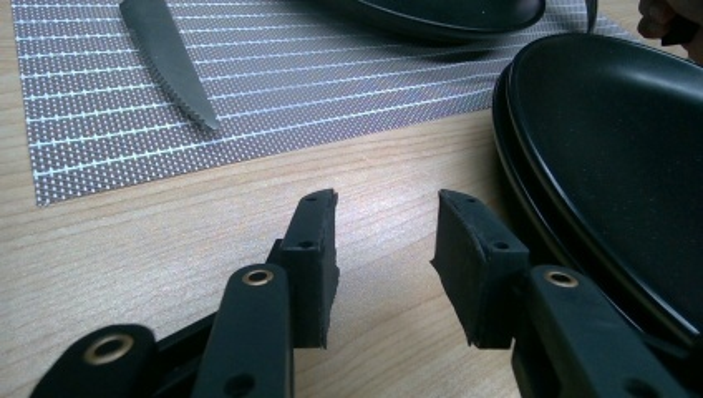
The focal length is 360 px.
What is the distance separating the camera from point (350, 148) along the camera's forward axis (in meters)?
0.154

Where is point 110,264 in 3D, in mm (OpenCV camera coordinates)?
(-70, 19, 103)

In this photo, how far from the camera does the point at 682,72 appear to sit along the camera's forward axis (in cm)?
20.9

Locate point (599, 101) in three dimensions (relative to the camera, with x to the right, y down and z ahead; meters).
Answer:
(0.132, -0.052, 0.191)

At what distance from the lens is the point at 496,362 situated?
4.48 inches

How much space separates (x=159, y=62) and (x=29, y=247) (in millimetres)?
87

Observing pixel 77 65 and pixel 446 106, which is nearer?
pixel 77 65

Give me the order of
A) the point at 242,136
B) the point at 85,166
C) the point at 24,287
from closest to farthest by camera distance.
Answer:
1. the point at 24,287
2. the point at 85,166
3. the point at 242,136

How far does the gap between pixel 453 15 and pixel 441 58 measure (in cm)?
4.6

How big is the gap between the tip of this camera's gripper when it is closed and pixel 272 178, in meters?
0.048

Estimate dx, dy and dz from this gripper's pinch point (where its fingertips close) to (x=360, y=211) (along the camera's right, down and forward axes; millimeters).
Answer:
(-7, -3, 23)

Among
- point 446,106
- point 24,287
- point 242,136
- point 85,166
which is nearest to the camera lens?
point 24,287

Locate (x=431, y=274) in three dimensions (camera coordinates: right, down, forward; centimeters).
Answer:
(2.8, 2.6, 12.8)

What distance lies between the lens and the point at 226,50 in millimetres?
174

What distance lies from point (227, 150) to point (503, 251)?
107 mm

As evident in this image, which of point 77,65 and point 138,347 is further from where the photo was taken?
point 77,65

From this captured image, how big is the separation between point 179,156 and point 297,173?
43 mm

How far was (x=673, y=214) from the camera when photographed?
0.153 meters

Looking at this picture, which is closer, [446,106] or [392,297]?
[392,297]

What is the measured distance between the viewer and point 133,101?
0.461 feet

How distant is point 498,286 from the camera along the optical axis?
71mm

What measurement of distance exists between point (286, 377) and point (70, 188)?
108 mm

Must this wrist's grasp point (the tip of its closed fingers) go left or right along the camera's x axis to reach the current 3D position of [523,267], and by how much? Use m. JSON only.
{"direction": "right", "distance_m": 0.024}

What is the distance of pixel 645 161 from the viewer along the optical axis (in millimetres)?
171

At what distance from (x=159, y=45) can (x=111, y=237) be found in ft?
0.309

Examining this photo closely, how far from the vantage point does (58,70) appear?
0.463ft

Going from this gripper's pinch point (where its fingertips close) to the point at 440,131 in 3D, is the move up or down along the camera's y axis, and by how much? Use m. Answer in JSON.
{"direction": "up", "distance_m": 0.041}
